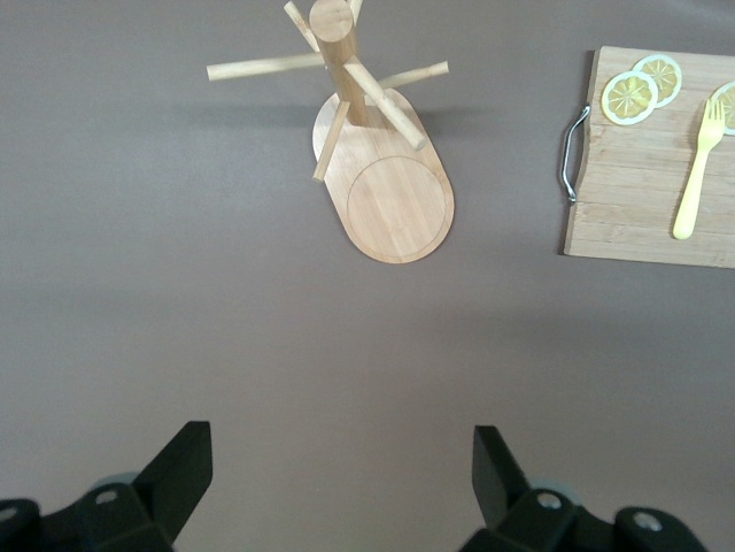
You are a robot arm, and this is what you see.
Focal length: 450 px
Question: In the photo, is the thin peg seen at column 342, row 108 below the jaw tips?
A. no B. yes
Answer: A

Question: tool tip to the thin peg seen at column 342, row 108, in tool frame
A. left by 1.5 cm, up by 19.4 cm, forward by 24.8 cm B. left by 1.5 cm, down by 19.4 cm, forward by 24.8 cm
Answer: A

